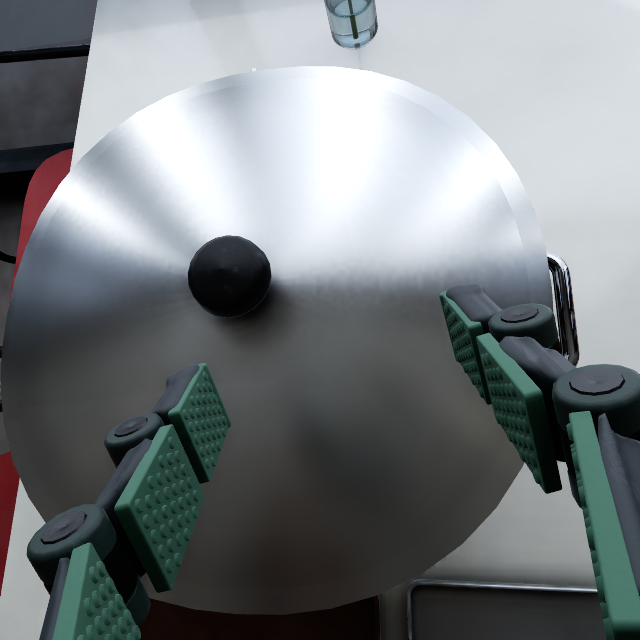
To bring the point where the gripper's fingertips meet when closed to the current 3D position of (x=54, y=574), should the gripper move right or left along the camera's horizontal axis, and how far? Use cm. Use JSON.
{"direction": "left", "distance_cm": 5.5}

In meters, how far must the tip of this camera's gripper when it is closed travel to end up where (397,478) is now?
0.126

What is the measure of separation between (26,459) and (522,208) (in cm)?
31.7

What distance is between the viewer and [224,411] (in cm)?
19.0

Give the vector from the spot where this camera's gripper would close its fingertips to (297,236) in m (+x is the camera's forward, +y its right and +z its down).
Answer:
(0.144, -0.016, -0.066)

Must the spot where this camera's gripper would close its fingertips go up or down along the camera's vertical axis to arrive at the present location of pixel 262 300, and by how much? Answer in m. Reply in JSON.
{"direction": "up", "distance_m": 0.030}

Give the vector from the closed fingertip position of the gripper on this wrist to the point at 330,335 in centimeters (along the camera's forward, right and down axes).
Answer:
(12.4, 0.2, -1.1)

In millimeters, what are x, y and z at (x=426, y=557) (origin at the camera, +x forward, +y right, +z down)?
(274, 52, 115)

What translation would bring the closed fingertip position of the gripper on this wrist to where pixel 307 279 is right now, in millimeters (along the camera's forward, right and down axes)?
(135, -10, -41)

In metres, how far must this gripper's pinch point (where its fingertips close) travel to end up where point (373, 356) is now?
0.122

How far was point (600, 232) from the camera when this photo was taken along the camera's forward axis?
24.36 inches

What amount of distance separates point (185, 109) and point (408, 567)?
0.307 m

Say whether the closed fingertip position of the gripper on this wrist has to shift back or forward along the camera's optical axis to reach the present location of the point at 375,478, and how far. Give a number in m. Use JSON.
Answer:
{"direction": "forward", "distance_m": 0.108}

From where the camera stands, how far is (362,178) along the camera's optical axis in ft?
1.054

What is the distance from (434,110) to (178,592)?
30.7 centimetres

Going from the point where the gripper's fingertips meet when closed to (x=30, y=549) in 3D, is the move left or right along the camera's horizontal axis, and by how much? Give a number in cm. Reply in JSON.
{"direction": "left", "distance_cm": 6.1}

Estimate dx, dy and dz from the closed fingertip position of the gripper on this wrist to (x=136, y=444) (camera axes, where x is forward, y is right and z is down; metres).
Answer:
(-0.023, -0.051, 0.013)

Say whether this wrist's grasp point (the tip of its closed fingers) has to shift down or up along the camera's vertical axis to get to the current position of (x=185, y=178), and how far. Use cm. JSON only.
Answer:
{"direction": "up", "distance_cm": 10.5}

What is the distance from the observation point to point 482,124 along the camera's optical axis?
68.4 centimetres

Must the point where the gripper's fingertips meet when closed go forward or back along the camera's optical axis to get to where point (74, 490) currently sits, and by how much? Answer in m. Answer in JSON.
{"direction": "forward", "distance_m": 0.142}
